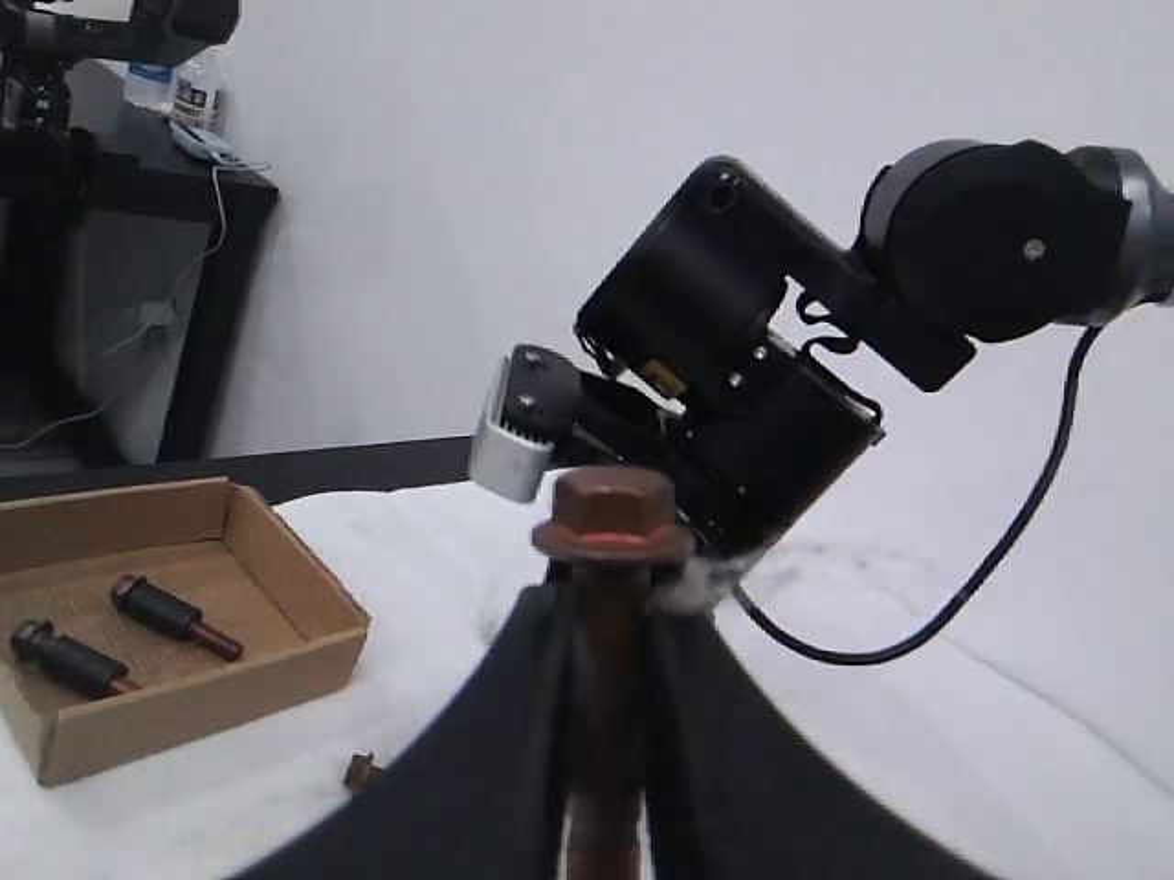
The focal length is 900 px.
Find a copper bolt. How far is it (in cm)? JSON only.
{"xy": [613, 527], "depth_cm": 10.6}
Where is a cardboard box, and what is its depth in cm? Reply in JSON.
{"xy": [206, 539], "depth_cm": 56.1}
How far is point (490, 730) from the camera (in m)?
0.081
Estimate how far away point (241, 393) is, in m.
1.523
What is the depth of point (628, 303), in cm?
29.3
